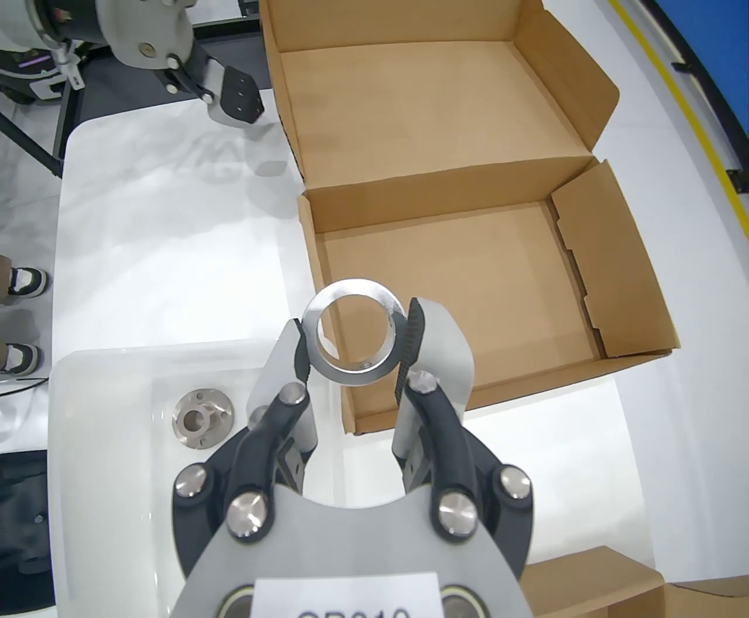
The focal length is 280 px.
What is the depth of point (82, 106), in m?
0.534
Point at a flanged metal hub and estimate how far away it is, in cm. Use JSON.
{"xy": [203, 419], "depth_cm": 26.0}
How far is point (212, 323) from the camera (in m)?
0.290
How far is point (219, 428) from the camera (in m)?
0.264
